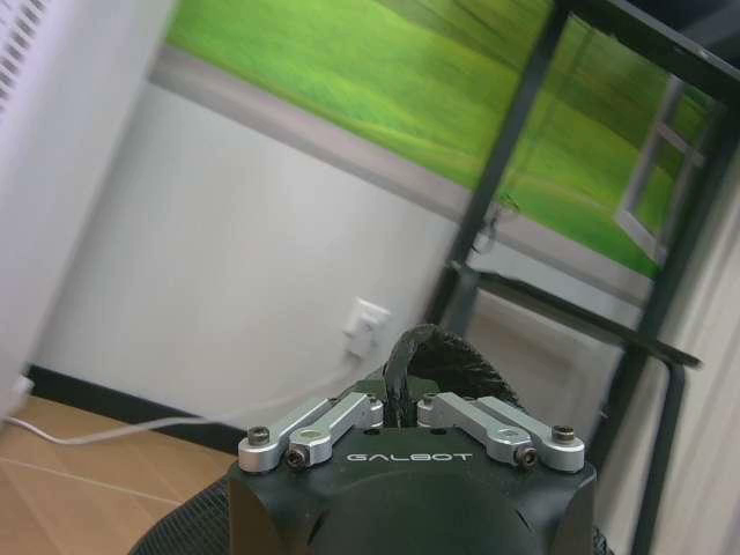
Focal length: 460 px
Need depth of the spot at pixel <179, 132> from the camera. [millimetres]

949 millimetres.

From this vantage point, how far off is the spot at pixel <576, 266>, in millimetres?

1179 millimetres.

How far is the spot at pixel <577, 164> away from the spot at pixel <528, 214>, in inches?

7.2 inches.

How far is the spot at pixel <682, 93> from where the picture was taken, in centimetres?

119.5 centimetres.

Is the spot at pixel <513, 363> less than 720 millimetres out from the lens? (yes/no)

No.

